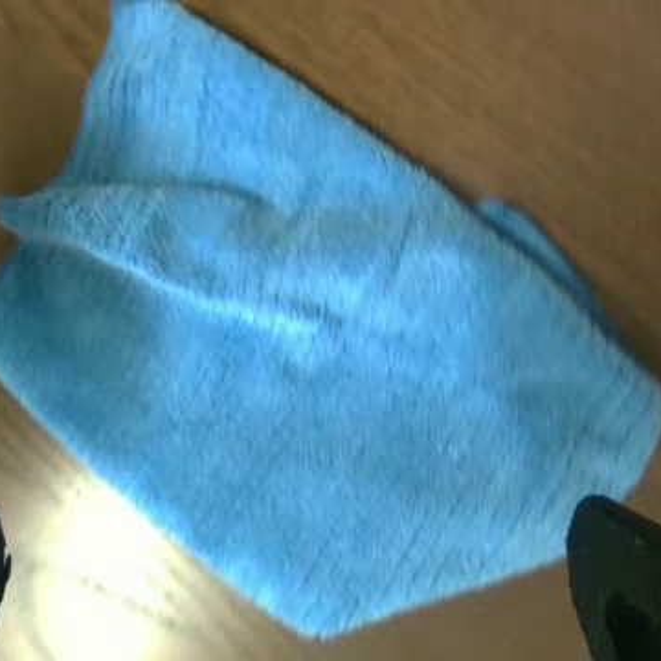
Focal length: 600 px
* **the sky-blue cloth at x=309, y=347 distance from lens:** 28.0 centimeters
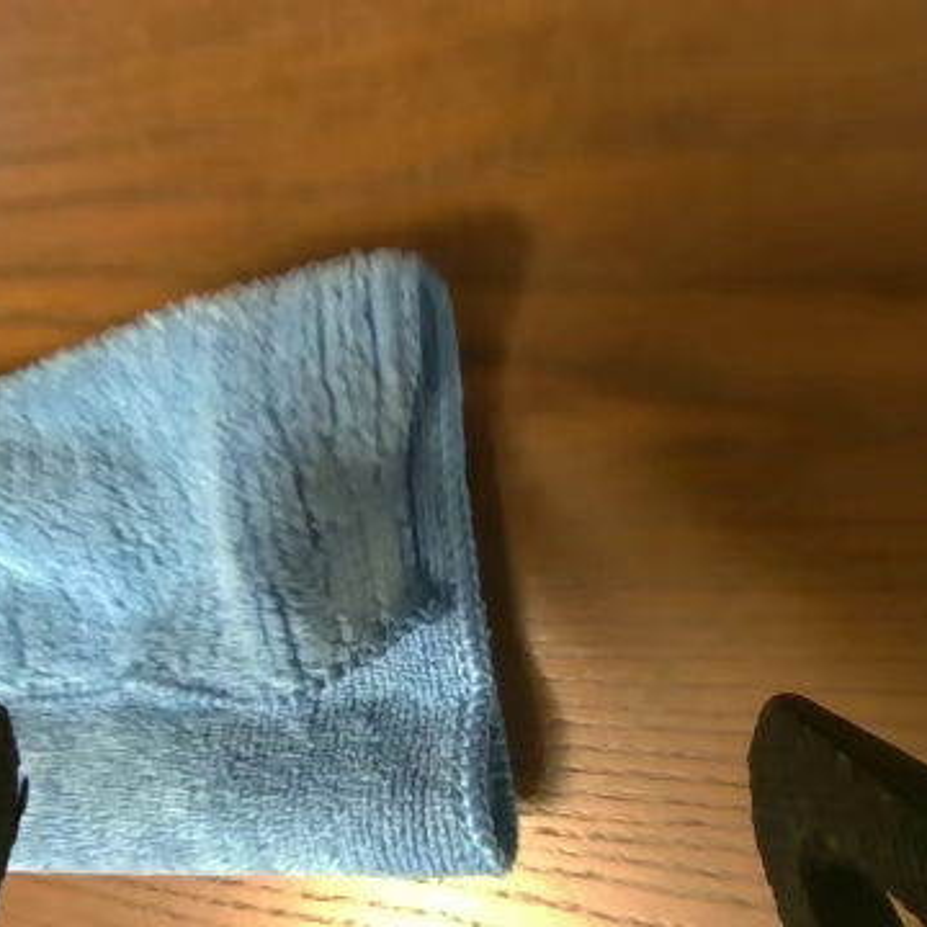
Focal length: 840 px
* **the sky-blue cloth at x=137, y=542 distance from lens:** 15.9 centimeters
